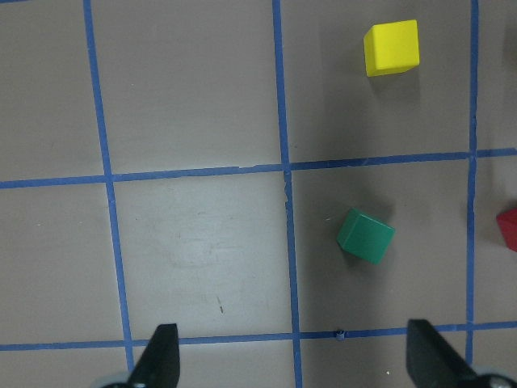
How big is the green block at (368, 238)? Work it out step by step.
Physical size: about 6.0 cm
Edge pixels: (342, 226), (386, 247)
Size in the image = sqrt((386 - 342)^2 + (247 - 226)^2) = 49 px
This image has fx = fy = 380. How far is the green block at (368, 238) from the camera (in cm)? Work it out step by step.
Distance from the camera = focal length * physical size / size in the image = 380 * 6.0 / 49 = 46.5 cm
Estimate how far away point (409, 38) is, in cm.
42.5
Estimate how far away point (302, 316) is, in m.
0.548
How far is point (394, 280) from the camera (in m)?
0.533
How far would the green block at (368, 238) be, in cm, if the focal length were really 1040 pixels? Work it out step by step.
Distance from the camera = focal length * physical size / size in the image = 1040 * 6.0 / 49 = 127.3 cm
